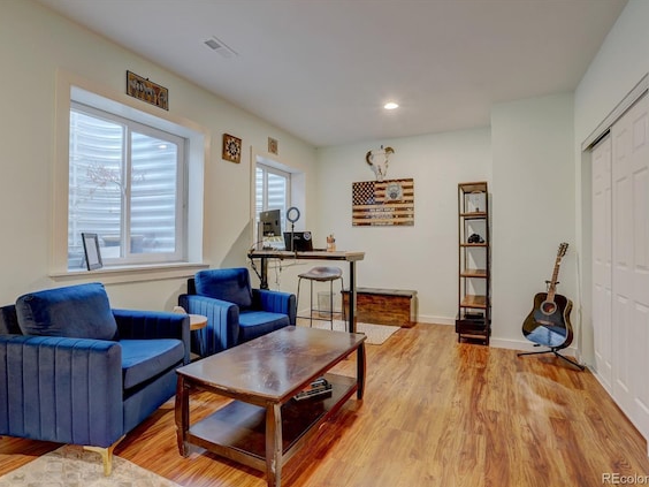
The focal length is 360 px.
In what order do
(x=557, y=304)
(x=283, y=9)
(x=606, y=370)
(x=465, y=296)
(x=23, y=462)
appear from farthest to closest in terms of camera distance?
(x=465, y=296)
(x=557, y=304)
(x=606, y=370)
(x=283, y=9)
(x=23, y=462)

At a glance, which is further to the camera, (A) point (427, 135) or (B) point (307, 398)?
(A) point (427, 135)

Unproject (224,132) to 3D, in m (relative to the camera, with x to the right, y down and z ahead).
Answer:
(-1.06, -1.17, 3.74)

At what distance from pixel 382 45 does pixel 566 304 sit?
9.16 ft

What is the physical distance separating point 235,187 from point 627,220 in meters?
3.35

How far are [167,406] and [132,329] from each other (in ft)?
1.85

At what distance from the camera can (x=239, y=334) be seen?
2.83 m

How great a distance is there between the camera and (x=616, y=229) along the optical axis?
103 inches

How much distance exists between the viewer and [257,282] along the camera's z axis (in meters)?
4.37

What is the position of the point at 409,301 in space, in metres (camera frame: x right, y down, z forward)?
(1.11, 0.76, 4.78)

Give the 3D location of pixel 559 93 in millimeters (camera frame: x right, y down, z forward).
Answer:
(2299, -1468, 3623)

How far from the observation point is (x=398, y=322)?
15.8 feet

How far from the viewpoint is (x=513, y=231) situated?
3.80m

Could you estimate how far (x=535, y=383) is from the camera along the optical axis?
2.89 metres

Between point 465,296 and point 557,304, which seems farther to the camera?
point 465,296

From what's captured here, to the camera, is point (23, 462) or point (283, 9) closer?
point (23, 462)

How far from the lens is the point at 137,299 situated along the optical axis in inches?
111

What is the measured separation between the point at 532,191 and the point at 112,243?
13.0 ft

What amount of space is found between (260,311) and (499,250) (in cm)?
256

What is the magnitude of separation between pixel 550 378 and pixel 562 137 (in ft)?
7.43

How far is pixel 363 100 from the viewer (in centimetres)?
381

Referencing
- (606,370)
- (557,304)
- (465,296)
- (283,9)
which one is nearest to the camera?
(283,9)

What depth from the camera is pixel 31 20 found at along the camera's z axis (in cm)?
212
